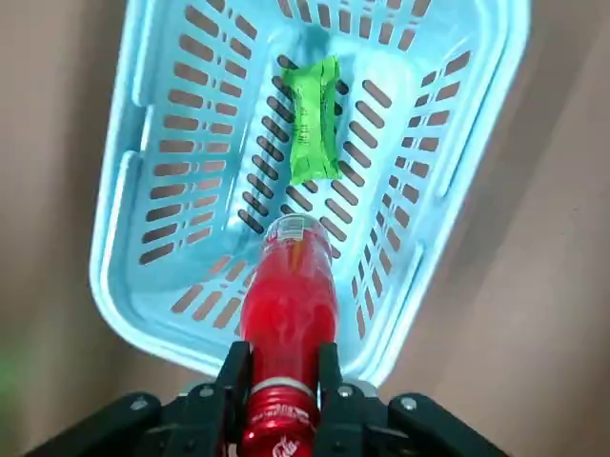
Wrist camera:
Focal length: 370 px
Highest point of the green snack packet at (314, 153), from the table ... 4.3 centimeters
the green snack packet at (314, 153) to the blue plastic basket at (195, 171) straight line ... 11.7 centimeters
